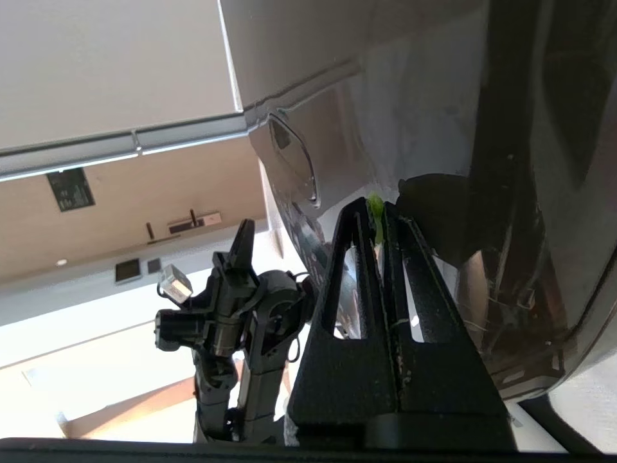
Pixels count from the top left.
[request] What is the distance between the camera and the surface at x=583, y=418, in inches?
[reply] I'd estimate 12.9 in.
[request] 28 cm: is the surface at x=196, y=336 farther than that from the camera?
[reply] Yes
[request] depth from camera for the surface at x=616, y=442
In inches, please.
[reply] The depth is 11.8 in.
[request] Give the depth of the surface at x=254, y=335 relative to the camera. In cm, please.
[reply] I'd say 62.9 cm.
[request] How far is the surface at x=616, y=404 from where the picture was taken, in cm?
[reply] About 29.5 cm from the camera.
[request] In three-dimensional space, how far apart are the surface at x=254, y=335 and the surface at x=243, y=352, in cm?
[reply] About 5.2 cm apart.
